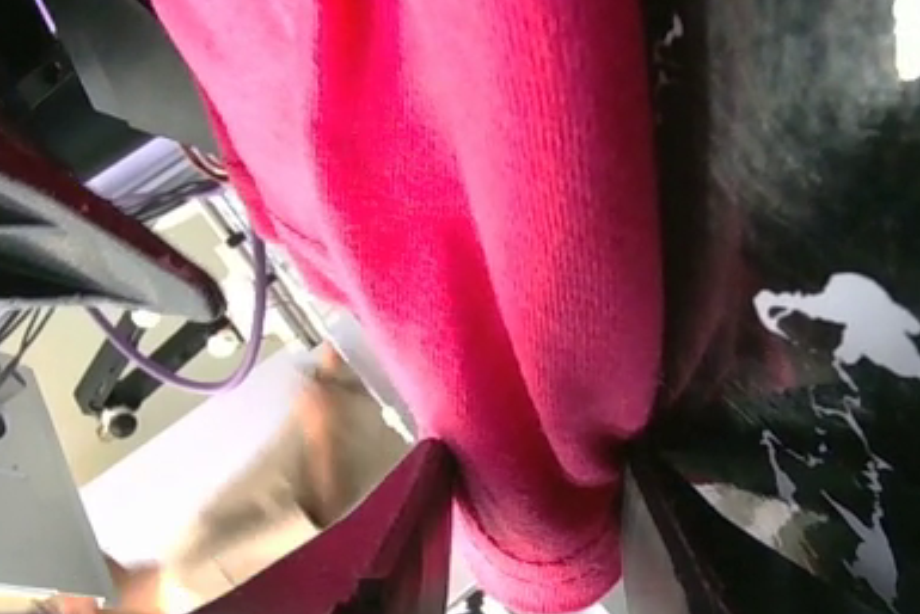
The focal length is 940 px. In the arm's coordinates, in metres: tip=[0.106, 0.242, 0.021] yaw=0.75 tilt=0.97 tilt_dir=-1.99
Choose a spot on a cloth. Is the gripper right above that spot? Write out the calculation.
Cloth: pixel (402, 77)
Spot straight below the gripper: (531, 461)
Offset right in the picture ≈ -0.026 m
Offset up in the picture ≈ 0.066 m
Picture right, in the arm's axes = (cos(yaw), sin(yaw)) = (cos(0.75), sin(0.75)) = (0.732, 0.682)
Picture up, in the arm's axes = (-sin(yaw), cos(yaw)) = (-0.682, 0.732)
Move = offset right * picture right + offset up * picture up = -0.026 * (0.732, 0.682) + 0.066 * (-0.682, 0.732) = (-0.064, 0.031) m
New position = tip + move = (0.106, 0.242) + (-0.064, 0.031) = (0.042, 0.273) m
Distance to move = sqrt((-0.064)^2 + 0.031^2) = 0.071 m
Lined up (within 0.02 m)? 0.071 >= 0.02, so no
